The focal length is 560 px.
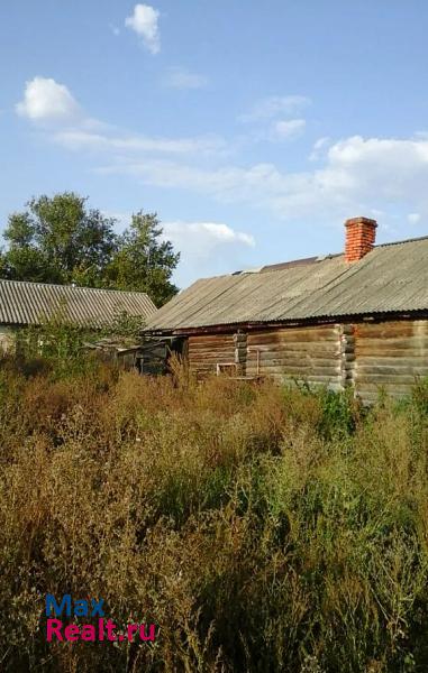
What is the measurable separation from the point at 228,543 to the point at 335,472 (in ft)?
6.04

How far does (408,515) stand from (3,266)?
50625 millimetres

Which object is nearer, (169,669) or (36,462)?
(169,669)

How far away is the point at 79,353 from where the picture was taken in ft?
46.7

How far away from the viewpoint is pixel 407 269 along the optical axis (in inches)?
543

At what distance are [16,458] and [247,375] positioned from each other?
11.9 metres

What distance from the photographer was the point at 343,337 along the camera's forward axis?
13.3 metres

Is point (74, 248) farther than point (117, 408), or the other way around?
point (74, 248)

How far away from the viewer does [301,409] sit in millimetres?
9023

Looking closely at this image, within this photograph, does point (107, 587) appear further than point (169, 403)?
No

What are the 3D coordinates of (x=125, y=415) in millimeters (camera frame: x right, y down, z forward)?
(-1269, 1132, 7965)

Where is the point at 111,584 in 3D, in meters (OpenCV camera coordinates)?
(-0.49, 1.19, 2.66)

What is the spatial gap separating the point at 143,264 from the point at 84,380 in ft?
128

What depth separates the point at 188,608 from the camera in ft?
7.82

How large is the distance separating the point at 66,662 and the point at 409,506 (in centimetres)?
350

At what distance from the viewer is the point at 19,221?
52969 mm

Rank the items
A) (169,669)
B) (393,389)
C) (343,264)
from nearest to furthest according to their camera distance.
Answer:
1. (169,669)
2. (393,389)
3. (343,264)

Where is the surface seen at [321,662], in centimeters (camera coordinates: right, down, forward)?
(53, 159, 271)

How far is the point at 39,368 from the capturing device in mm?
12336

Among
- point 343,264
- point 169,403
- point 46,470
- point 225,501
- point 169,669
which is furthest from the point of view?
point 343,264

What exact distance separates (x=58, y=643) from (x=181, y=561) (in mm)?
748

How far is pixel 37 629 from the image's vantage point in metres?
2.29

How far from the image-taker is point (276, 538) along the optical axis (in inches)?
160
